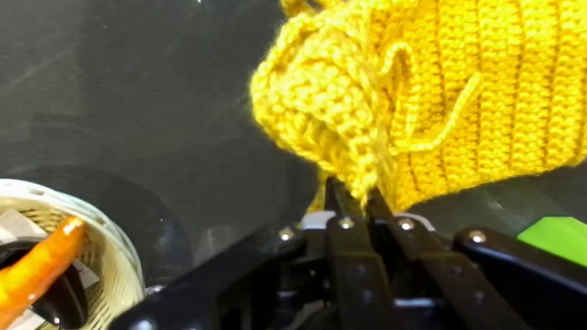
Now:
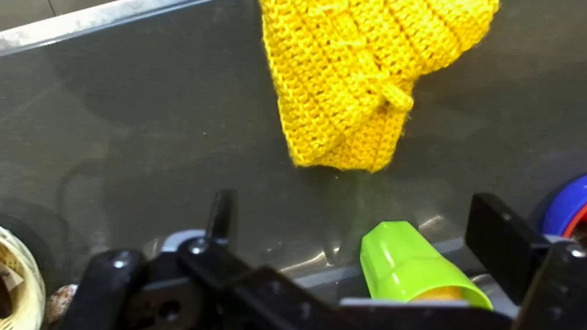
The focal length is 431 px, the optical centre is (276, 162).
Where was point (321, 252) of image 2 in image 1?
hidden
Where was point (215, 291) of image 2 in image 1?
on the gripper
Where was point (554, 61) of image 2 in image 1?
out of view
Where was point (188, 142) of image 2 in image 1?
hidden
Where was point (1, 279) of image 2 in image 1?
[75, 278]
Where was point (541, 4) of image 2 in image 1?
out of view
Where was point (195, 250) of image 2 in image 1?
on the gripper
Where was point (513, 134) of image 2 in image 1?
out of view
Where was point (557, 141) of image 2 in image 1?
out of view
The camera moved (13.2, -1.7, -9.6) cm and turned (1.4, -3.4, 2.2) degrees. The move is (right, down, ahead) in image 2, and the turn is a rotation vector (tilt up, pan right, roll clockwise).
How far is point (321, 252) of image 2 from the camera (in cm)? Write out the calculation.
Match in image 1: hidden, so can't triangulate
Estimated depth ≈ 43.7 cm
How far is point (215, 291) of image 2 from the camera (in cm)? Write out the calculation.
Match in image 1: it moves with the camera, so can't triangulate
Estimated depth ≈ 9.7 cm
